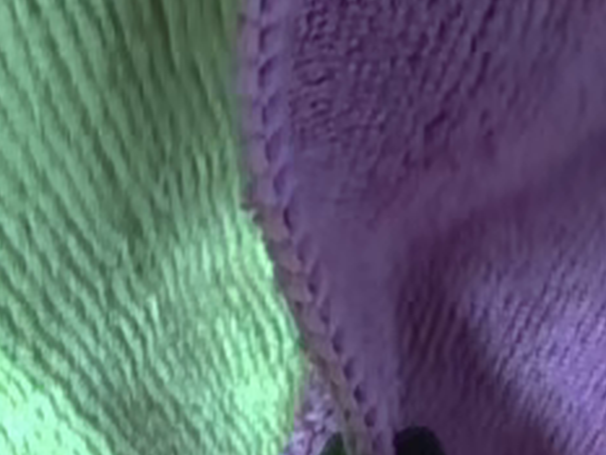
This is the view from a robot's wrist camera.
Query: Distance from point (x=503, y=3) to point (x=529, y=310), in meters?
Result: roughly 0.043 m
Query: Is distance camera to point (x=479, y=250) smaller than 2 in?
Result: nope
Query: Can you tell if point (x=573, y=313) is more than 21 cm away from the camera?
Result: nope
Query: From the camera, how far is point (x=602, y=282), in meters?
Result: That's 0.115 m.
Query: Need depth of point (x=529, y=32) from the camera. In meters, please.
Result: Estimated at 0.101 m.
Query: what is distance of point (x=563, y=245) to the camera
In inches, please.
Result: Point (x=563, y=245) sits about 4.5 in away.
